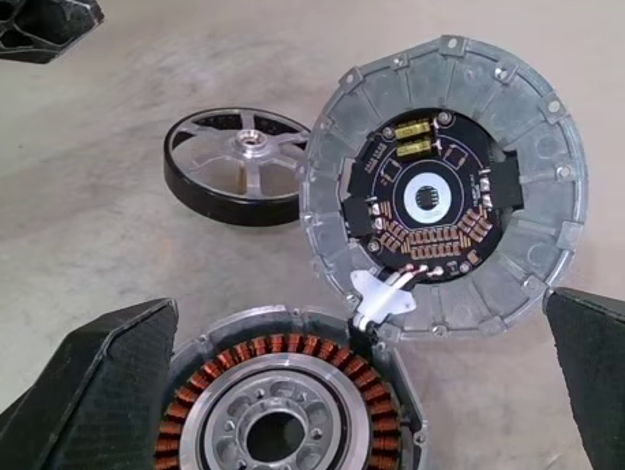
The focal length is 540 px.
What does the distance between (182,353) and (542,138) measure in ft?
0.436

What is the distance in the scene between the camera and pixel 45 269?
0.273m

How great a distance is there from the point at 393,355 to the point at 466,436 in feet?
0.132

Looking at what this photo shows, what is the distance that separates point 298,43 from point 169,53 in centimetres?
10.5

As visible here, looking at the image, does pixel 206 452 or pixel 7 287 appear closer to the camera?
pixel 206 452

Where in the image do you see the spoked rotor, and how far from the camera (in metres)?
(236, 164), 0.270 metres

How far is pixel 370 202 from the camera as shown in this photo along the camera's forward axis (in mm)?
181

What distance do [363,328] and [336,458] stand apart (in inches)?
1.70

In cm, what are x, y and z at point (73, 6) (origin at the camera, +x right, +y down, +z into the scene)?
(-7.2, -6.8, 16.6)

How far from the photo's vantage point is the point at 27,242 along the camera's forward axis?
290 millimetres

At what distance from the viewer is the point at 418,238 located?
17.4 centimetres

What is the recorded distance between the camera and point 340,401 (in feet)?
0.554

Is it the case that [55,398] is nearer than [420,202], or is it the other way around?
[55,398]

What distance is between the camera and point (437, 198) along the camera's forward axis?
0.171 meters

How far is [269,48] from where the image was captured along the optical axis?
42.7cm

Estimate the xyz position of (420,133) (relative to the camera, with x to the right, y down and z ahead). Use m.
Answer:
(0.034, -0.032, 0.172)

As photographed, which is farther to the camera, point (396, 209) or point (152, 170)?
point (152, 170)

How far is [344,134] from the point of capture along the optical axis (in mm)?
181
